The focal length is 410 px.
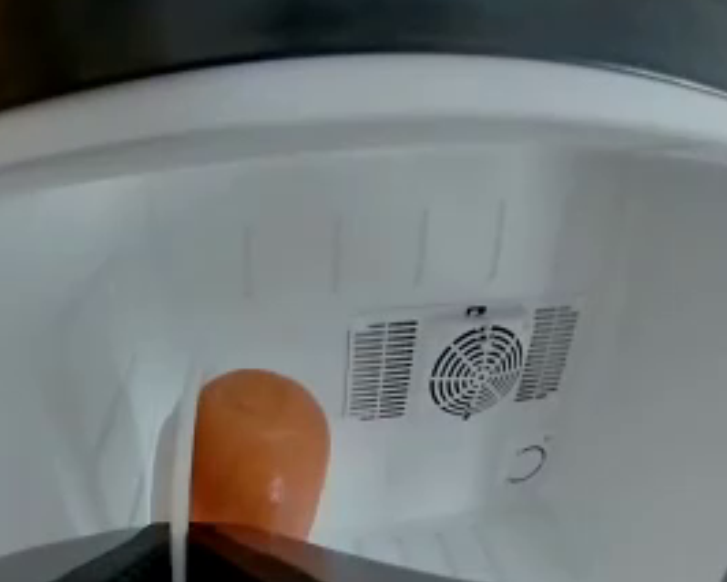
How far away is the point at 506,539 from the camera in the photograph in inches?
15.86

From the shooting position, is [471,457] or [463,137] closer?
[463,137]

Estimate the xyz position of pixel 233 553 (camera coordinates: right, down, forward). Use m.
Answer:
(-0.025, 0.060, 0.081)

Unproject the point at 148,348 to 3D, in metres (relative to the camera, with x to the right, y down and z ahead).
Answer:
(-0.143, 0.039, 0.254)

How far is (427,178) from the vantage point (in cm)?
29.1

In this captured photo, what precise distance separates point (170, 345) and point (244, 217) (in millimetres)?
106

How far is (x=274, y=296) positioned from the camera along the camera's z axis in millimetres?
286

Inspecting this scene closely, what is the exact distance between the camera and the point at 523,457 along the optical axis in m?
0.43

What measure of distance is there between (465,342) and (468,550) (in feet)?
0.69

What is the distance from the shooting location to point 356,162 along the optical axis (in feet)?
0.89

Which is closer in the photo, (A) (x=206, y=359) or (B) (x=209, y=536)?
(B) (x=209, y=536)

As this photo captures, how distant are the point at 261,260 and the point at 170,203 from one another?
7.1 centimetres

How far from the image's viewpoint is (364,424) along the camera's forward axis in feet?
1.16

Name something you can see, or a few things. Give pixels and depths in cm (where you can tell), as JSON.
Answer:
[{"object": "food", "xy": [258, 449]}, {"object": "fan vent", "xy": [476, 359], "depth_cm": 35.8}, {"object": "plate", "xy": [181, 539], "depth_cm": 8.5}]

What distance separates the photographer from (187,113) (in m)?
0.04

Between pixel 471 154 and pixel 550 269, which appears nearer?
pixel 471 154

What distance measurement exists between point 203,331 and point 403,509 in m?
0.28

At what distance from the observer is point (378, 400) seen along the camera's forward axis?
13.69 inches
